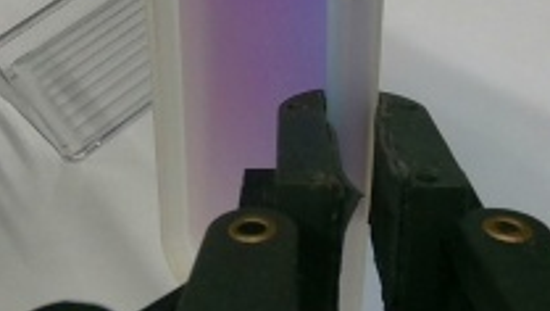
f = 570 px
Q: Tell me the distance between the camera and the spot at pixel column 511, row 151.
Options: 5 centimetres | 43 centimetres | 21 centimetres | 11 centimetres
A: 21 centimetres
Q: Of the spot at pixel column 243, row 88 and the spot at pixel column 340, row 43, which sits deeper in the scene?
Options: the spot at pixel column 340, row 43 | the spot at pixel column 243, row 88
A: the spot at pixel column 243, row 88
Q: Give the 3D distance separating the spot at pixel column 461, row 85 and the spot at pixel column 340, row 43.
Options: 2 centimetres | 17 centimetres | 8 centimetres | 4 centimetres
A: 17 centimetres
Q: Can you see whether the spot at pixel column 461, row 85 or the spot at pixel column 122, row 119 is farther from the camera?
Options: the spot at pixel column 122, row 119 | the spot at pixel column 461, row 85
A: the spot at pixel column 122, row 119
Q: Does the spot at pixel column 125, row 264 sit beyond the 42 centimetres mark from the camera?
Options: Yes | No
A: No
